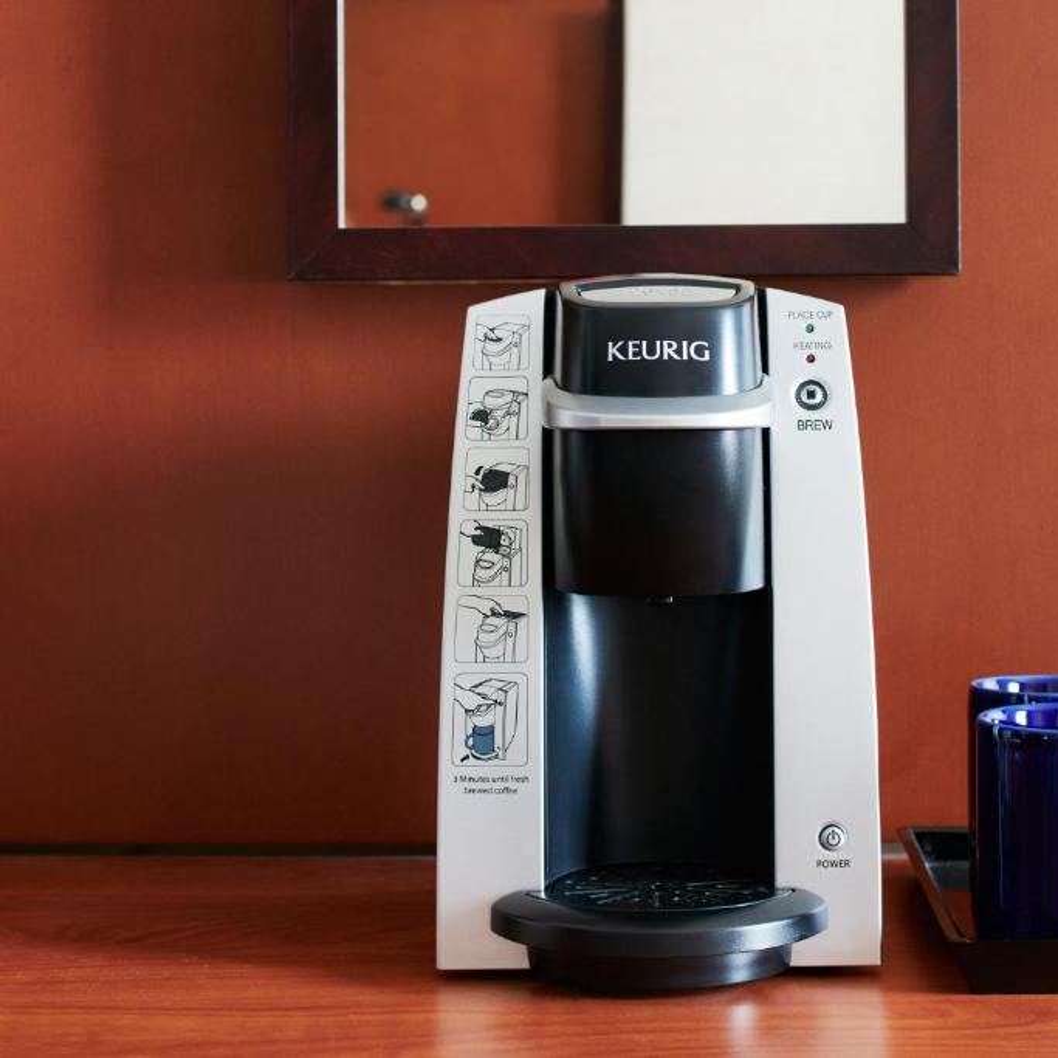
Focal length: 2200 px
Q: how long is the thing, the keurig coffee maker
A: Approximately 0.286 m.
Q: Is the keurig coffee maker's width bigger than 0.07 m?
A: Yes.
Q: Tell me the actual length of the drip tray grate.
A: Approximately 0.093 m.
